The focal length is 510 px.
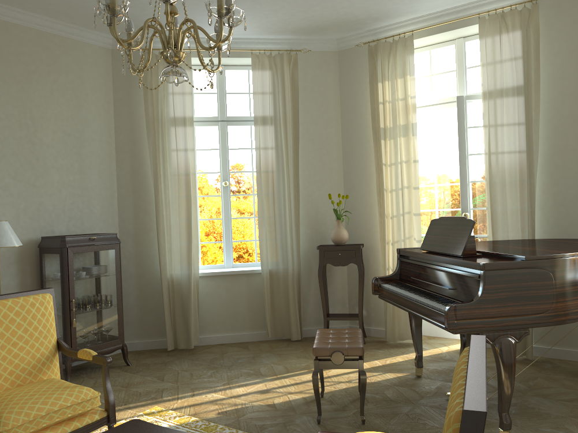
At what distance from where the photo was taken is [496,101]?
5.05m

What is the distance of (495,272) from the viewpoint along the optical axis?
316cm

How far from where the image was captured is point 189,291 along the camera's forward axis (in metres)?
5.76

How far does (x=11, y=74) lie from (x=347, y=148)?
3.68 m

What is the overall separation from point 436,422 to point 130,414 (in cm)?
229

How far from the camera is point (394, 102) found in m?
5.69

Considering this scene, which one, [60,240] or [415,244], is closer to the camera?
[60,240]

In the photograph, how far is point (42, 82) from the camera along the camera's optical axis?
5239mm

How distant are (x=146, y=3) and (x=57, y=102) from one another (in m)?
1.42

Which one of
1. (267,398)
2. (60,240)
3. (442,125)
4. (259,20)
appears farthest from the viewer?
(442,125)

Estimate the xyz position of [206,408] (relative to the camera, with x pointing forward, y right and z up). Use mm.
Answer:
(4043, -651, -1516)

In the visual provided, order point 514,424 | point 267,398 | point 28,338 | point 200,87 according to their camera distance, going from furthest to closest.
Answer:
point 200,87, point 267,398, point 514,424, point 28,338

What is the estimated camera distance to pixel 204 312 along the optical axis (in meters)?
6.06

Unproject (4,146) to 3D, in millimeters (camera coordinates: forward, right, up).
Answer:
(4918, -2728, 675)

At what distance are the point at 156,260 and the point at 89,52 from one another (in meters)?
2.45

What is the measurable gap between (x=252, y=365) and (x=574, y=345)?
3117 mm

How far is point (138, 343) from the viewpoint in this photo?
5.93 meters

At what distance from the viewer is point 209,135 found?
6.39 meters

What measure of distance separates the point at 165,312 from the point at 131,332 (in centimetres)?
54

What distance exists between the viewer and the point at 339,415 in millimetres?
3796

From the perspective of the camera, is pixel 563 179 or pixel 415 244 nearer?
pixel 563 179

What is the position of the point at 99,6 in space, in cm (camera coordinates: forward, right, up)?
(206, -76, 85)
